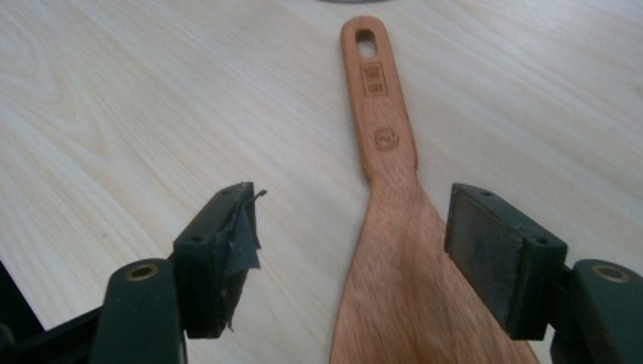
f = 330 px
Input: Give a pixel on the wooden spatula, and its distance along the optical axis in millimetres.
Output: [395, 251], 130 mm
